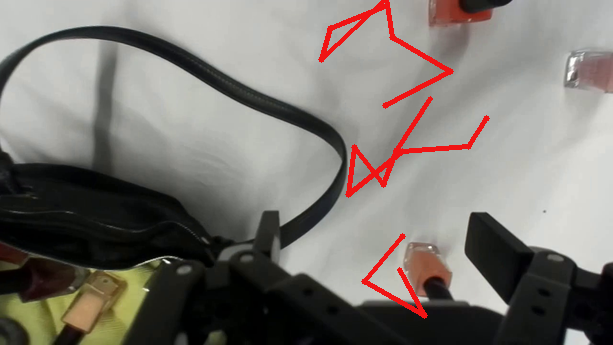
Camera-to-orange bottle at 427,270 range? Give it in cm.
29.3
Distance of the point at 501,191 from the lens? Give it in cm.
30.5
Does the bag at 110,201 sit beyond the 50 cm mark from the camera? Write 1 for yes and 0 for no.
0
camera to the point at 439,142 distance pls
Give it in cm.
29.2
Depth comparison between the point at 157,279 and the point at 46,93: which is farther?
point at 46,93
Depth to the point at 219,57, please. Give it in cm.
27.3
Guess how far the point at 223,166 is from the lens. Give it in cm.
30.4
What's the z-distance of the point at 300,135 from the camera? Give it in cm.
29.3
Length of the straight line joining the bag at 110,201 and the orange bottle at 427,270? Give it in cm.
24.7
